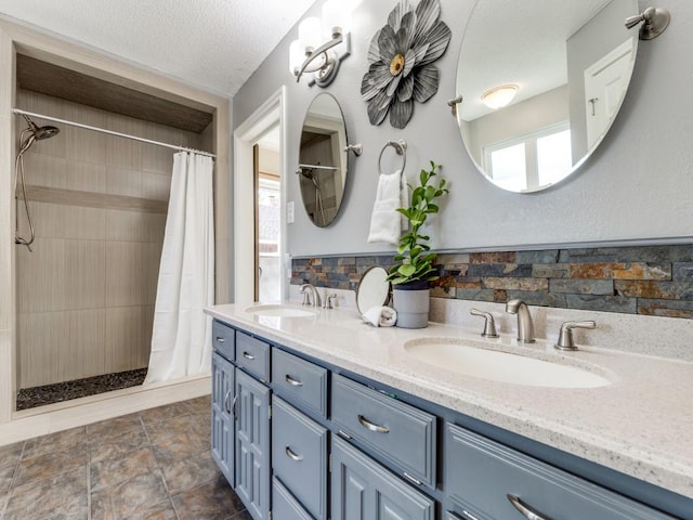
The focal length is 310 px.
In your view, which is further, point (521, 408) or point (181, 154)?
point (181, 154)

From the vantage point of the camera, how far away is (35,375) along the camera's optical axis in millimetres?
2457

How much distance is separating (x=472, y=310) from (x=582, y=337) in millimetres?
272

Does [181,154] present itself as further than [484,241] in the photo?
Yes

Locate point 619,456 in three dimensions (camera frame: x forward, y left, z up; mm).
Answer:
(344, -301, -216)

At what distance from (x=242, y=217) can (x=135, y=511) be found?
1.97 meters

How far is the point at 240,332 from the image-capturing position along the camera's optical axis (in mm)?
1272

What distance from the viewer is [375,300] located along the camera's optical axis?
132 centimetres

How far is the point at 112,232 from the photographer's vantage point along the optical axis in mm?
2822

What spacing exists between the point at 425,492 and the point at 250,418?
31.9 inches

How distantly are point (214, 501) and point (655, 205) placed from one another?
6.19 feet

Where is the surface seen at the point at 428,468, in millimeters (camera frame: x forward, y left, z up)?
(562, -147, -374)

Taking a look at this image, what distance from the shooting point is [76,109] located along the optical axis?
266cm

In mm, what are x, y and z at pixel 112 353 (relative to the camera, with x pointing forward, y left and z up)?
(2811, 2105, -841)

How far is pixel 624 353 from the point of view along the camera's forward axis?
730mm

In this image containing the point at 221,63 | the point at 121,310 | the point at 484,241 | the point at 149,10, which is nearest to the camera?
the point at 484,241

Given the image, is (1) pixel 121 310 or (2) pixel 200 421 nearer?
(2) pixel 200 421

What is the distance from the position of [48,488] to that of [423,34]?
256 centimetres

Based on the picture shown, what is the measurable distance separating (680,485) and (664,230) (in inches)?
24.1

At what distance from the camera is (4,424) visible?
1785 millimetres

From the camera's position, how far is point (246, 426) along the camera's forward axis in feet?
4.01

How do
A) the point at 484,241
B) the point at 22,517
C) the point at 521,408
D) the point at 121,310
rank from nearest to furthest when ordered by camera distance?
the point at 521,408, the point at 484,241, the point at 22,517, the point at 121,310

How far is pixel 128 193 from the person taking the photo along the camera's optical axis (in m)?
2.90
